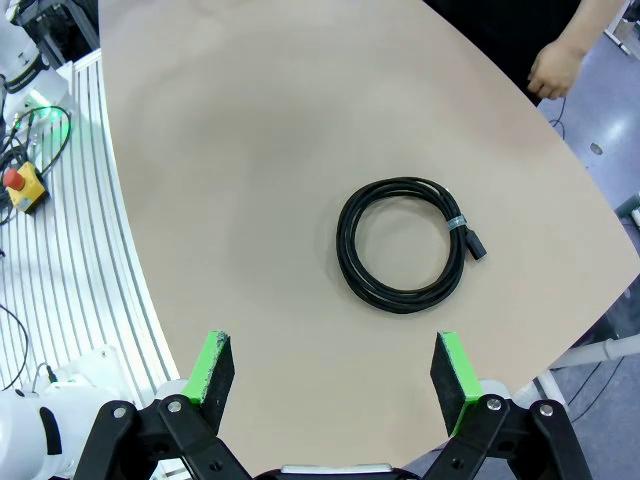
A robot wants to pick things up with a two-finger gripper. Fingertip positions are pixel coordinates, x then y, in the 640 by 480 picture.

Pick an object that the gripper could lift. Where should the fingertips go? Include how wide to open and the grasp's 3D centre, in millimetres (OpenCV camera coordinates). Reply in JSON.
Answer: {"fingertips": [[435, 260], [468, 277]], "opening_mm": 42, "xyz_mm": [144, 22, 377]}

